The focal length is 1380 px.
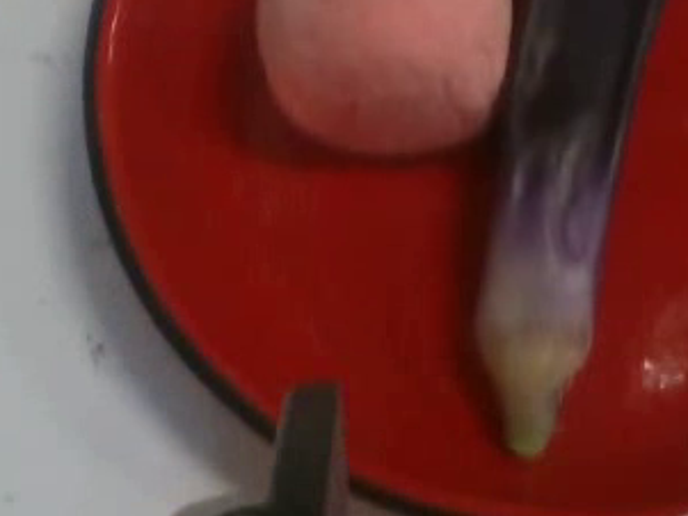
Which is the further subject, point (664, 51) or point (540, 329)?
point (664, 51)

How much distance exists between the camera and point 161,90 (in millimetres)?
373

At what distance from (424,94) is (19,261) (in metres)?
0.117

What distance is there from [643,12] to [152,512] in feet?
0.579

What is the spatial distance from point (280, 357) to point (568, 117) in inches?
3.71

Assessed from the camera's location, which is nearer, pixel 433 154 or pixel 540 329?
pixel 540 329

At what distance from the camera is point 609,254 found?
367 millimetres

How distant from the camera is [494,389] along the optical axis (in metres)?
0.348

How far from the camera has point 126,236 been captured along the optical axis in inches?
13.41

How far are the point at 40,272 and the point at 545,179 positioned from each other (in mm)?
135

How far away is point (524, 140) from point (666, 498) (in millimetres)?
93

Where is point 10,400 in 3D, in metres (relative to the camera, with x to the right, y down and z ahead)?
(-0.084, 0.036, 0.358)

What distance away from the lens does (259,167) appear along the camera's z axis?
376 millimetres

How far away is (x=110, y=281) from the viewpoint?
368 mm

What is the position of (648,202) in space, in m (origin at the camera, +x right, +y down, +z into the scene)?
(0.082, -0.015, 0.372)

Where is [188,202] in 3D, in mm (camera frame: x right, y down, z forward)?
(-41, -15, 367)

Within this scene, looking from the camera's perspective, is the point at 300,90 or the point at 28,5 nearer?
the point at 300,90

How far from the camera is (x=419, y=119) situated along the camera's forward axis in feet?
1.148

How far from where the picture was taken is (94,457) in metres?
0.353

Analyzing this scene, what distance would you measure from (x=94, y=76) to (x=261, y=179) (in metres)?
0.053

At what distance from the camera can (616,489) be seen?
32.9 centimetres
